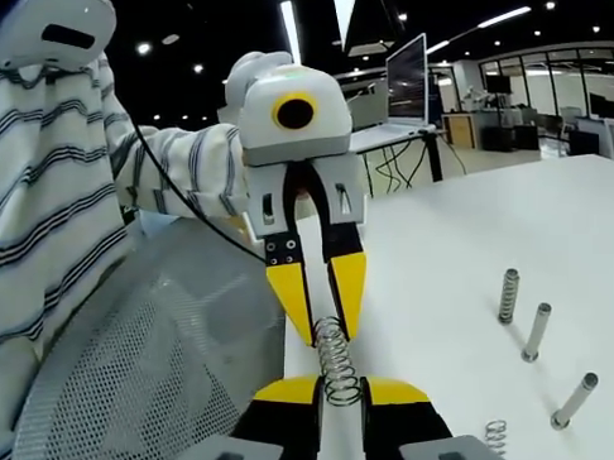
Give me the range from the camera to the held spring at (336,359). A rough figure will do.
13 cm.
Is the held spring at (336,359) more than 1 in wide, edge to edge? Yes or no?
No.
